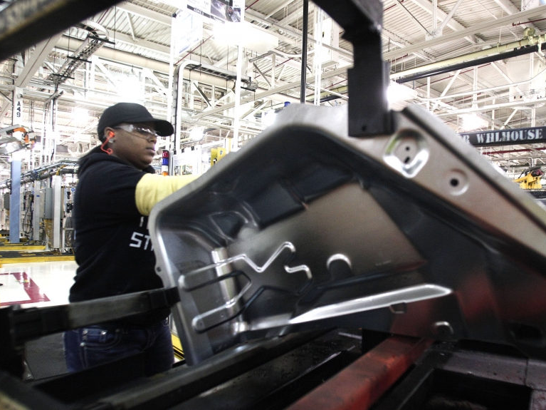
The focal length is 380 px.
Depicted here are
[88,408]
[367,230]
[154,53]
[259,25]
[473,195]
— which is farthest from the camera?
[154,53]

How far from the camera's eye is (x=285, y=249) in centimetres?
140

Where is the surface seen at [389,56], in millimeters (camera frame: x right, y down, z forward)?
(1947, -2459, 6237)

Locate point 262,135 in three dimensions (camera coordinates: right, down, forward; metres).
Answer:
(-0.03, -0.18, 1.00)

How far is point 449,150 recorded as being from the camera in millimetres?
722

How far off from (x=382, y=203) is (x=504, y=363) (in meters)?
1.07

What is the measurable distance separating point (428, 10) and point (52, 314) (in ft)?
22.4

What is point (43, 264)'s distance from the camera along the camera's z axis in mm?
8859

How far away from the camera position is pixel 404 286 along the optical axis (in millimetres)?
1162

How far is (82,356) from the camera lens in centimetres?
171

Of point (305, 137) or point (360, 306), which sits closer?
point (305, 137)

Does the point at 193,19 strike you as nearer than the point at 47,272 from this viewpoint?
Yes

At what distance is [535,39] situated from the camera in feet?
18.8

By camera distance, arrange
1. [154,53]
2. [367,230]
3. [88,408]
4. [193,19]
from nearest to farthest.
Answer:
[88,408], [367,230], [193,19], [154,53]

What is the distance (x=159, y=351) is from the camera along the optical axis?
1890 mm

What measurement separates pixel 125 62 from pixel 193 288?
768cm

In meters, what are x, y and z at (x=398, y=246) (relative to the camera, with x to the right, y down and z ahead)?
(0.38, 0.12, 1.12)

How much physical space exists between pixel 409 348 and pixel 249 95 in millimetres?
7818

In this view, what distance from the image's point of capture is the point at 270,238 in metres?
1.42

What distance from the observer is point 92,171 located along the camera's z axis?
1649 mm

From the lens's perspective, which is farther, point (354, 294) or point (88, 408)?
point (354, 294)

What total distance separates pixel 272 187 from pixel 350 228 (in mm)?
289

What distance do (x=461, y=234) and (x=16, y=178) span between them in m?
10.2
